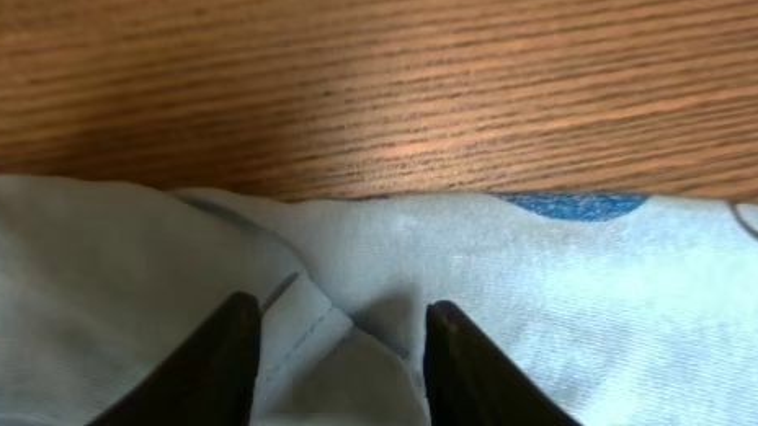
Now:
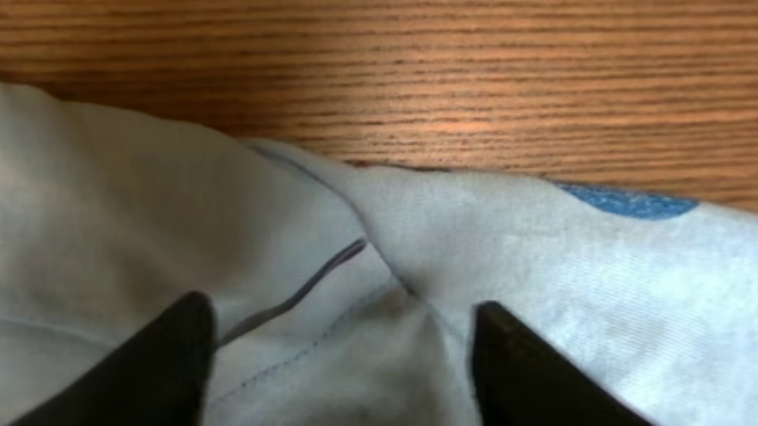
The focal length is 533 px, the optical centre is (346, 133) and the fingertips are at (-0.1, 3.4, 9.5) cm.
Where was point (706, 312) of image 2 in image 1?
[671, 308]
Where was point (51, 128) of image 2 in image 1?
out of view
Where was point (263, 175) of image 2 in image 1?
[193, 225]
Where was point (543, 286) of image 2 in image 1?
[497, 303]
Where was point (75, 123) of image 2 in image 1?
out of view
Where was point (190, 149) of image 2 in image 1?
[117, 209]
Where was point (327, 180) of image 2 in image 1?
[260, 222]
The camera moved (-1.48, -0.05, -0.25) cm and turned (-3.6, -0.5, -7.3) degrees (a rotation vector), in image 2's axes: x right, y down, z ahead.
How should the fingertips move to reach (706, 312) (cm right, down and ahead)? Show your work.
In image 1: (671, 308)
Lens distortion: small
Corrected for the turn = (671, 308) rotated by (3.6, 0.5, 7.3) degrees = (648, 312)
Shift in x = 648 - 706 = -58 px
Pixels from centre = 648 - 346 = 302 px
Depth = (focal length × move right - pixels from centre × move ahead) / shift = (533 × (-1.48) - 302 × (-0.25)) / (-58) = (-788.84 - (-75.5)) / (-58) = -713.34 / (-58) = 12.3 cm
Right of the camera = (x - centre x) × depth / focal length = (706 - 346) × 12.3 / 533 = 8.3 cm
Down from the camera = (y - centre y) × depth / focal length = (312 - 133) × 12.3 / 533 = 4.1 cm
From the fingertips = (right, down, depth) - fingertips = (8.3, 4.1, 12.3) - (-0.1, 3.4, 9.5) = (8.4, 0.7, 2.8) cm
Is that point where the fingertips would close? no
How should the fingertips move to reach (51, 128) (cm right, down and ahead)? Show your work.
In image 1: out of view, so can't triangulate
Depth by eye ≈ 11.3 cm
Right of the camera = (x - centre x) × depth / focal length = (51 - 346) × 11.3 / 533 = -6.3 cm
Down from the camera = (y - centre y) × depth / focal length = (128 - 133) × 11.3 / 533 = -0.1 cm
From the fingertips = (right, down, depth) - fingertips = (-6.3, -0.1, 11.3) - (-0.1, 3.4, 9.5) = (-6.2, -3.5, 1.8) cm
Is that point where the fingertips would close? no
